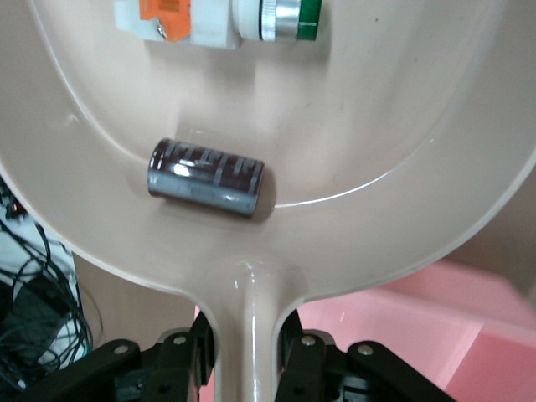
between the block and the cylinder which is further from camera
the cylinder
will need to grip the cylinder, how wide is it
2.6 centimeters
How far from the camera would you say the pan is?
14.6 centimeters
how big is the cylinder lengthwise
5.2 centimeters
